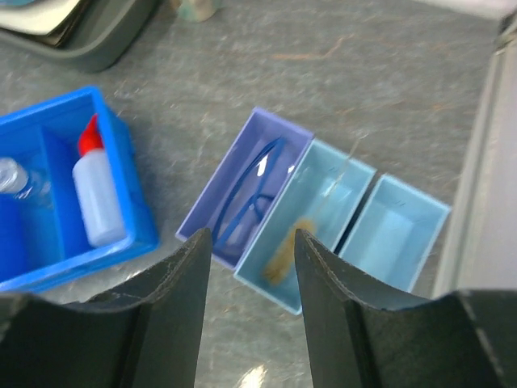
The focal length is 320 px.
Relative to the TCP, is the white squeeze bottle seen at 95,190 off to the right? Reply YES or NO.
NO

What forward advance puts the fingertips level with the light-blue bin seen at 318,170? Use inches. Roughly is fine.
8 in

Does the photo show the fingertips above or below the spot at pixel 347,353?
above

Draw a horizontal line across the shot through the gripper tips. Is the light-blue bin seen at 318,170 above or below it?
above

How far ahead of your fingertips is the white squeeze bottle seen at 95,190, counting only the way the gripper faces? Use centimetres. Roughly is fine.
16 cm

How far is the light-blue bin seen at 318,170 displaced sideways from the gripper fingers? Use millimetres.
81 mm right

